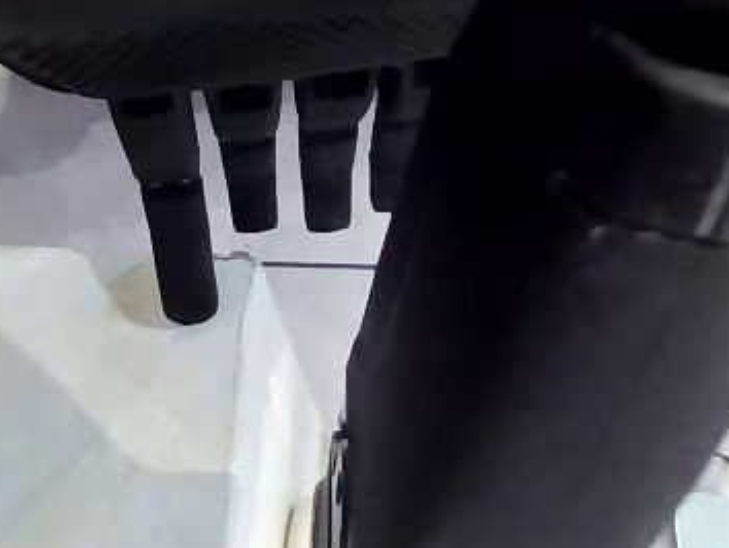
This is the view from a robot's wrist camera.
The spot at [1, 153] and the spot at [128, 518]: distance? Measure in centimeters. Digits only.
75.7
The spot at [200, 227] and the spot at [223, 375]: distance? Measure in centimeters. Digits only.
4.5
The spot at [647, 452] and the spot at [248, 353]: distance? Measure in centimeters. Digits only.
13.7
